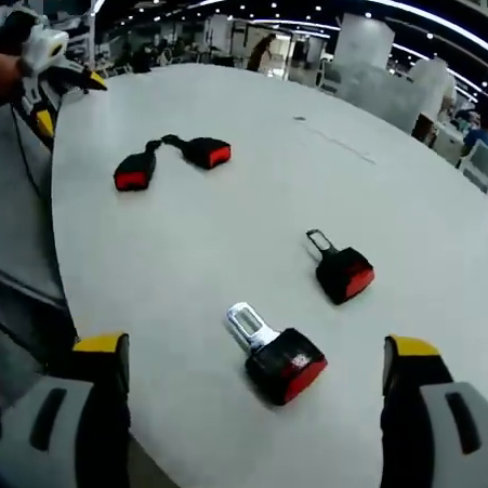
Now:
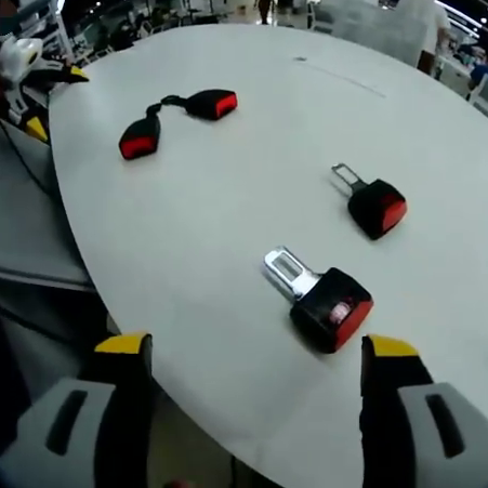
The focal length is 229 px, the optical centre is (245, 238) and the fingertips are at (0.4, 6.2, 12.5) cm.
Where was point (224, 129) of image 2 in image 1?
[215, 178]
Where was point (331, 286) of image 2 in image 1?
[287, 344]
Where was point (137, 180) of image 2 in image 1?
[126, 213]
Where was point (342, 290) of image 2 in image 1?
[297, 349]
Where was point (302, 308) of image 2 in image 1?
[256, 361]
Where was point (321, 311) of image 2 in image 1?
[274, 366]
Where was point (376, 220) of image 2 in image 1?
[341, 286]
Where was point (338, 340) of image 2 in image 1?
[289, 394]
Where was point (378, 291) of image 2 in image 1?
[332, 352]
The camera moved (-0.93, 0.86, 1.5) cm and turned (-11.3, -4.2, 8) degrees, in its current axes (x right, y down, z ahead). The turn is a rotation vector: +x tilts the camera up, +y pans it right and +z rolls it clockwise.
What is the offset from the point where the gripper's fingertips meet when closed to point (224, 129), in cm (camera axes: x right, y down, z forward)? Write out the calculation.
Same point in image 1: (215, 178)
Lens distortion: small
With the camera's turn undone = (215, 178) rotated by (11.3, 4.2, -8) degrees = (219, 131)
Disparity in x = 219 − 224 = -5 px, too small to triangulate
Depth ≈ 28.5 cm
Right of the camera ≈ -2.8 cm
Down from the camera ≈ -14.7 cm
From the fingertips = (right, down, depth) − fingertips = (-2.8, -14.7, 28.5) − (0.4, 6.2, 12.5) = (-3.2, -20.9, 16.0) cm
Between the fingers? no
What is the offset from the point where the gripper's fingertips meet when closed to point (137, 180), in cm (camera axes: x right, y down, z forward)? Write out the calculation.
Same point in image 1: (126, 213)
Lens distortion: too large to triangulate
Depth ≈ 24.8 cm
Right of the camera ≈ -12.9 cm
Down from the camera ≈ -7.0 cm
From the fingertips = (right, down, depth) − fingertips = (-12.9, -7.0, 24.8) − (0.4, 6.2, 12.5) = (-13.3, -13.2, 12.3) cm
Between the fingers? no
